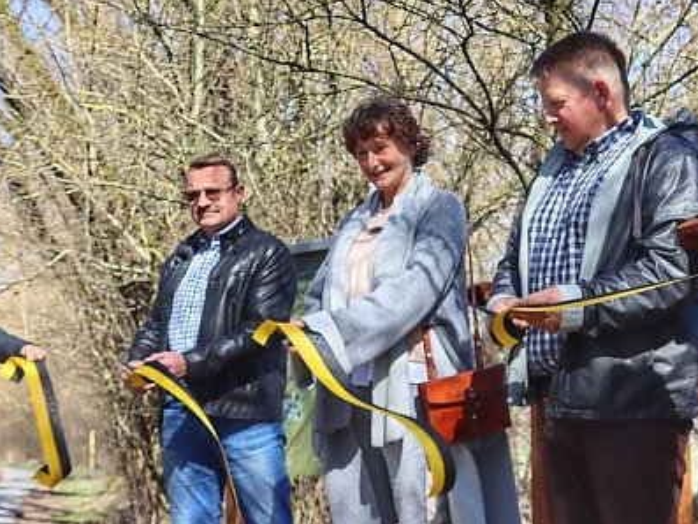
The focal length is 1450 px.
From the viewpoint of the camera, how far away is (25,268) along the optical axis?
10301mm

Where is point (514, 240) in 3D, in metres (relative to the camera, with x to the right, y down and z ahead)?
(0.44, -0.06, 3.90)

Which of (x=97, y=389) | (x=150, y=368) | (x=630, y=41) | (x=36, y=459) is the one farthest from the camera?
(x=36, y=459)

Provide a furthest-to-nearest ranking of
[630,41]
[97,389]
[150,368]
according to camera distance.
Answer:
[97,389], [630,41], [150,368]

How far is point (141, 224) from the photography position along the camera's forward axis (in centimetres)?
884

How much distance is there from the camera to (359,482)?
4346 millimetres

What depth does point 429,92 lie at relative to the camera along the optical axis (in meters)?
7.31

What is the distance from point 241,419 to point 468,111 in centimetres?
266

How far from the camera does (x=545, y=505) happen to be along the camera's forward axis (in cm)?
388

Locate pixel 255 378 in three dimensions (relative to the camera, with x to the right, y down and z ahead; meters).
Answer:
(-0.32, 0.40, 5.03)

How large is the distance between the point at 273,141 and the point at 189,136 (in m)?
0.49

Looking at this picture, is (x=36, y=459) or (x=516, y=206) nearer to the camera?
(x=516, y=206)

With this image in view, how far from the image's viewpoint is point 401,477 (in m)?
4.21

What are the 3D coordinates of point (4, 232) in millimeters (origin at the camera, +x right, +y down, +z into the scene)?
(-2263, -195, 9752)

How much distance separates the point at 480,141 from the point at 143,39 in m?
2.24

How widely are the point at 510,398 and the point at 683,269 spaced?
65 cm

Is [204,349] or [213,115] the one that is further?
[213,115]

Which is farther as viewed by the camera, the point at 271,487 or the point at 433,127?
the point at 433,127

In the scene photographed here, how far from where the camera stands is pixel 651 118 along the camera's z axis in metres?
3.57

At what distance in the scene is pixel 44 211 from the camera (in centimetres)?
951

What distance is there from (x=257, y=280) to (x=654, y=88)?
10.8ft

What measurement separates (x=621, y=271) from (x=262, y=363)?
79.6 inches

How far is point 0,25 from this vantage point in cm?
999
